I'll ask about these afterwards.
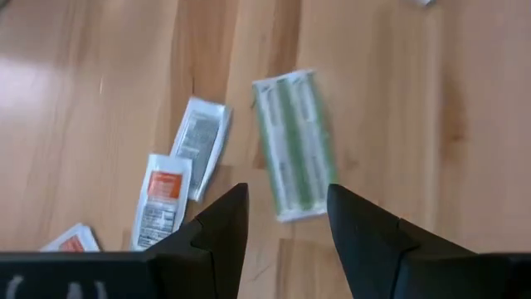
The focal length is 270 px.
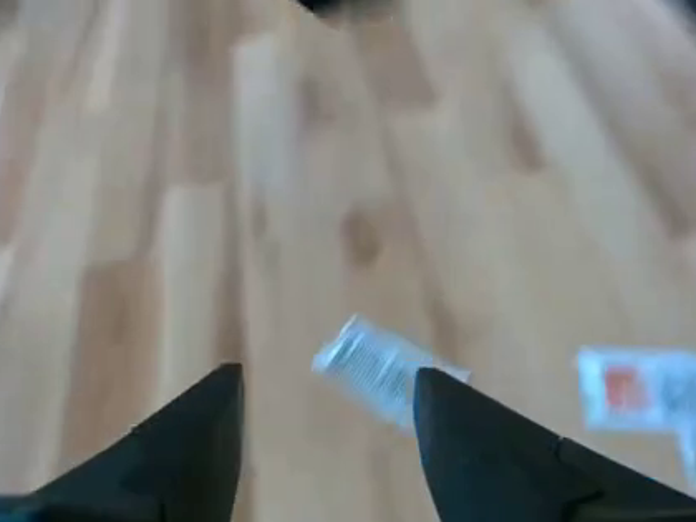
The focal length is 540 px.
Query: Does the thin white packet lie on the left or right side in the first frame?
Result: left
